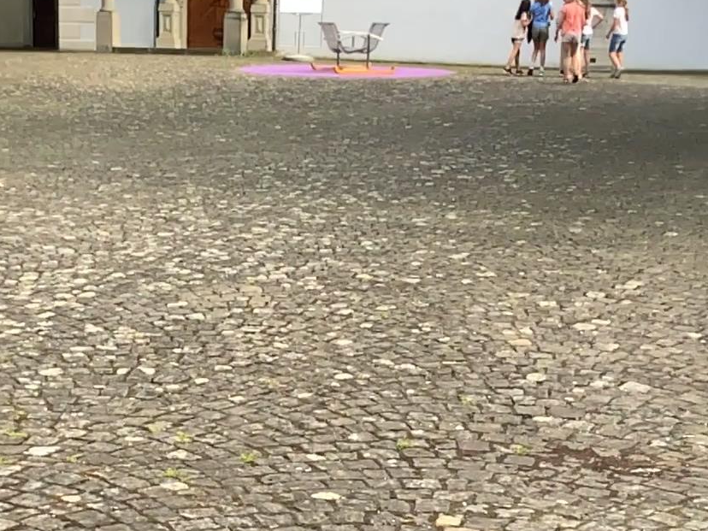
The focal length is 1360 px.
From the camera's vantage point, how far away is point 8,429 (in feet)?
13.6

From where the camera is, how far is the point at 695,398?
491 centimetres

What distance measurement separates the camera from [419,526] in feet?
11.1

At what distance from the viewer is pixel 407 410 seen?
458 cm

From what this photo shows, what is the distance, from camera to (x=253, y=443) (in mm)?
4121

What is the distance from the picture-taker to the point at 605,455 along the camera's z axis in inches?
164
